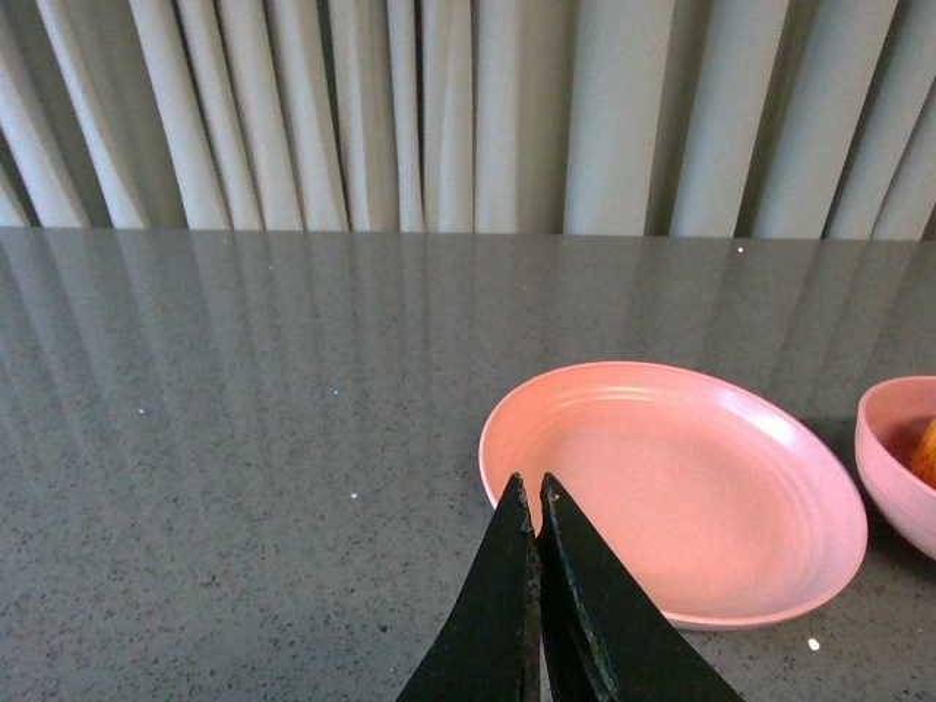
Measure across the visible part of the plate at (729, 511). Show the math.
Actual size ≈ 19.4 cm
Edge pixels: (525, 383), (839, 591)
Size in pixels = √((839 - 525)² + (591 - 383)²) = 377 px
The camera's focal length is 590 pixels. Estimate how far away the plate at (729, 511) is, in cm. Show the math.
Depth = focal length × actual size / size in pixels = 590 × 19.4 / 377 = 30.4 cm
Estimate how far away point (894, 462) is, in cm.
26.7
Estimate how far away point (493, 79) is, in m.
0.602
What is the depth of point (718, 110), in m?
0.614
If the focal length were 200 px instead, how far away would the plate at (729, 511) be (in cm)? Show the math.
Depth = focal length × actual size / size in pixels = 200 × 19.4 / 377 = 10.3 cm
